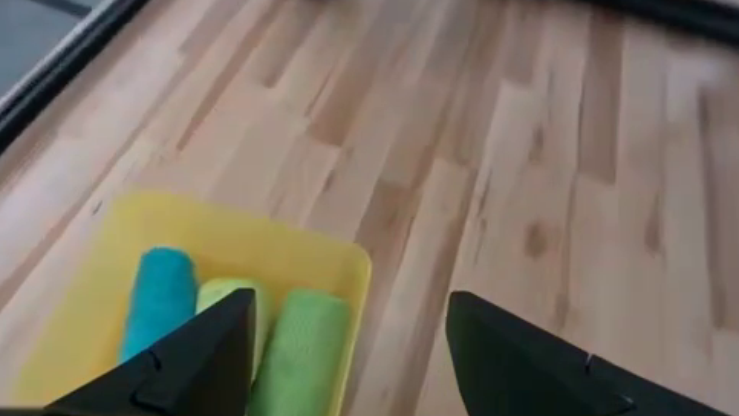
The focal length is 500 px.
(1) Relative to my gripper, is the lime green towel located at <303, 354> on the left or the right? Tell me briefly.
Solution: Confirmed: left.
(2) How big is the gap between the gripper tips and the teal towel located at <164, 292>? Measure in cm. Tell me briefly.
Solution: Roughly 25.5 cm.
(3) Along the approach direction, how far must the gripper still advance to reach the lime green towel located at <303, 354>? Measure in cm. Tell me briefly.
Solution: That'd be 17.6 cm.
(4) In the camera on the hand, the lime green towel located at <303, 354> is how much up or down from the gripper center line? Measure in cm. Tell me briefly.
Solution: Target offset 12.9 cm down.
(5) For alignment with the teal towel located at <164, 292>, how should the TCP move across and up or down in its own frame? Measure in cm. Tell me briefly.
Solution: It's 11.4 cm left and 10.0 cm down.
